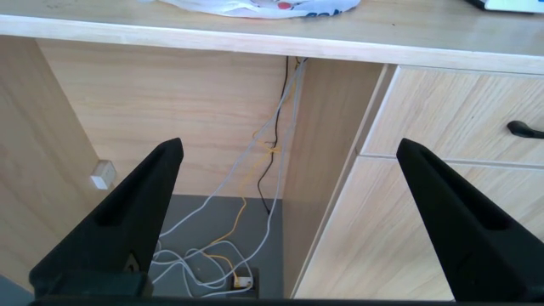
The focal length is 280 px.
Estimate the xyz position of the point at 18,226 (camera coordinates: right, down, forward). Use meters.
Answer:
(-0.665, 0.175, 0.751)

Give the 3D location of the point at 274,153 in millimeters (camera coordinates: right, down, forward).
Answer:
(9, -21, 1057)

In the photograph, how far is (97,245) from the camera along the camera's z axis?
7.3cm

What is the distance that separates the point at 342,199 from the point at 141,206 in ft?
1.185

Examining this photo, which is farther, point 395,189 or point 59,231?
point 59,231

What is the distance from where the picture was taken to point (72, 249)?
0.071 m

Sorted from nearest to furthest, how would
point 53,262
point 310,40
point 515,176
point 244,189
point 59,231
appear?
point 53,262 < point 310,40 < point 515,176 < point 59,231 < point 244,189

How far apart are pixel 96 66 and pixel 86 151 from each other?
34.0 centimetres

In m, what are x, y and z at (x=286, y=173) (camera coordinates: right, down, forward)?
(0.052, 0.057, 1.126)

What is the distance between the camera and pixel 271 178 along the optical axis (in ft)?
3.835

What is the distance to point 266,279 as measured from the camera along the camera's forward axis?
41.73 inches

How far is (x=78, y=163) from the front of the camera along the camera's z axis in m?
0.972

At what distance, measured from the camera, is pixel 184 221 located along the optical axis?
118.0 centimetres

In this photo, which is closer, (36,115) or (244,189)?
(36,115)

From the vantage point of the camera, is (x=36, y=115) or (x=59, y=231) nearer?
(x=36, y=115)

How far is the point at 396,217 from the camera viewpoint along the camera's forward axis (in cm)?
43.5

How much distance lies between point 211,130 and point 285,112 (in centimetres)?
26.9

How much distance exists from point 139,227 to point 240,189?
3.748 feet

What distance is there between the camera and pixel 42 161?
812 millimetres

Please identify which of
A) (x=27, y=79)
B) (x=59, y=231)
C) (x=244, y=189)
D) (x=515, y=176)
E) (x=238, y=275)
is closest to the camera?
(x=515, y=176)

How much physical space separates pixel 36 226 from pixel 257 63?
0.774 m

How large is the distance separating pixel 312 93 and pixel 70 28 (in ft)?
1.694

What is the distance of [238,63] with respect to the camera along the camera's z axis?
812 mm
